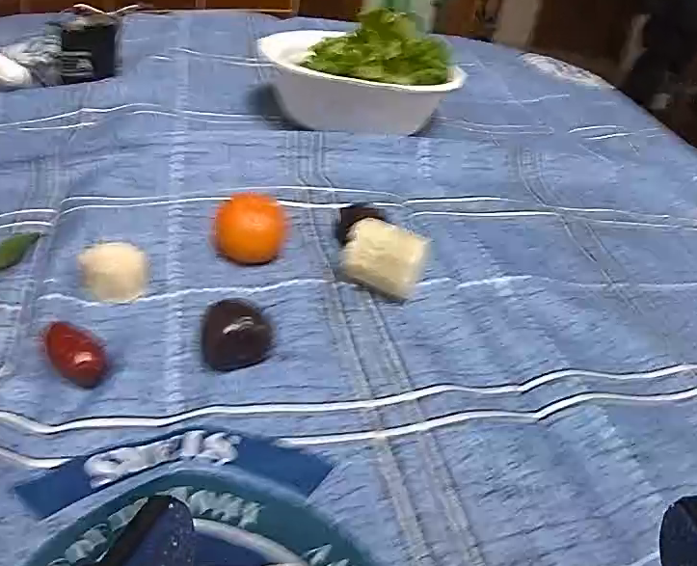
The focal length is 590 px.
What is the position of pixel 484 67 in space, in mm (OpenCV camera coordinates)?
(146, -245, 623)

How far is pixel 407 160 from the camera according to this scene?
0.384 metres

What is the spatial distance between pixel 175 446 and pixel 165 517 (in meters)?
0.090

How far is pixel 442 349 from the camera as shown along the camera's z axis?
241 mm

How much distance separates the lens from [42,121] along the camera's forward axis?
1.246 feet

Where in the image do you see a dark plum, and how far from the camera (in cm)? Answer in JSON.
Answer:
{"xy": [236, 335], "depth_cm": 21.2}

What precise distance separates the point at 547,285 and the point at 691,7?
315.8cm

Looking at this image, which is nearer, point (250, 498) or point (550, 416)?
point (250, 498)

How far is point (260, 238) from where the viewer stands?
268mm

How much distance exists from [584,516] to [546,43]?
5.186 metres

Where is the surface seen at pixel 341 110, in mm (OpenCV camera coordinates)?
(-6, -114, 383)

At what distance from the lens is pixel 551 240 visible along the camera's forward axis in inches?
13.06

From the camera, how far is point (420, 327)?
0.827ft

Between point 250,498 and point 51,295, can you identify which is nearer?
point 250,498

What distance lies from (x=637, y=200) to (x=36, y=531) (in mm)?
424

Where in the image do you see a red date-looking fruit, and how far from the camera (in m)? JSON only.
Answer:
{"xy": [75, 354], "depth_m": 0.196}

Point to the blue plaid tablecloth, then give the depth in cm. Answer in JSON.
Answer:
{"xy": [625, 359], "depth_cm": 24.9}

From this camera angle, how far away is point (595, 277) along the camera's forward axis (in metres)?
0.308

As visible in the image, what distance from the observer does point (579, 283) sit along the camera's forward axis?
11.78 inches

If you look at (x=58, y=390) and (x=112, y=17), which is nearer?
(x=58, y=390)

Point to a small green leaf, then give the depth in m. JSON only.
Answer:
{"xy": [13, 253], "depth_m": 0.258}
